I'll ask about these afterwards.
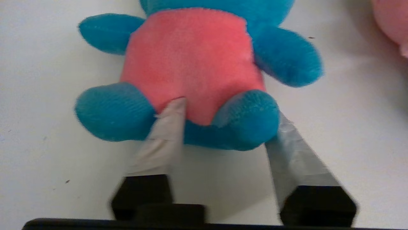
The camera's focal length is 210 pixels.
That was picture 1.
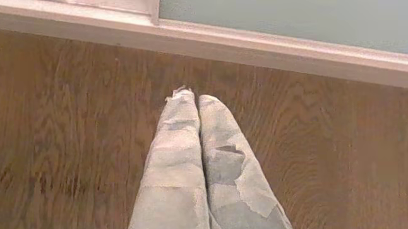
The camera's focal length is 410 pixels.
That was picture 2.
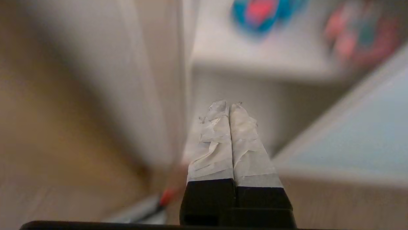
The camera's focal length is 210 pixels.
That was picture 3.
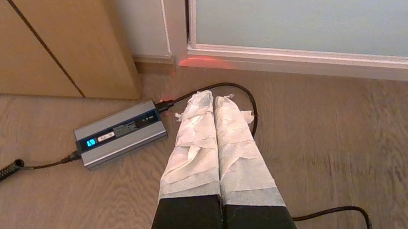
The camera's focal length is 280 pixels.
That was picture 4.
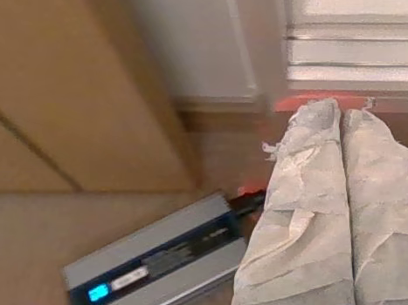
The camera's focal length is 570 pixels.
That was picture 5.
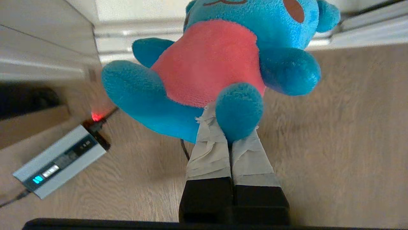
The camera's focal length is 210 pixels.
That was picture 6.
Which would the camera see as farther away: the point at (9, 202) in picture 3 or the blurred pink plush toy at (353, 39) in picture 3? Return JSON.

{"value": "point at (9, 202) in picture 3"}

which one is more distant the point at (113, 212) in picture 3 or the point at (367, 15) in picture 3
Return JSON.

{"value": "point at (113, 212) in picture 3"}

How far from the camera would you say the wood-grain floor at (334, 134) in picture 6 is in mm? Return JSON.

{"value_mm": 824}

